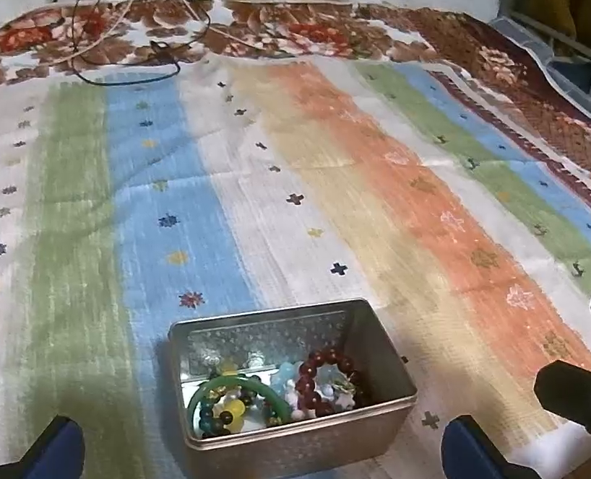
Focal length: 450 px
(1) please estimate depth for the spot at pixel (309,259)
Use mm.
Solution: 438 mm
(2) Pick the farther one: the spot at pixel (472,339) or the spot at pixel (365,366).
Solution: the spot at pixel (472,339)
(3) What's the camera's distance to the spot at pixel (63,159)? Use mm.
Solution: 522 mm
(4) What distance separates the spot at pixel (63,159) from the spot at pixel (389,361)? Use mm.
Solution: 476 mm
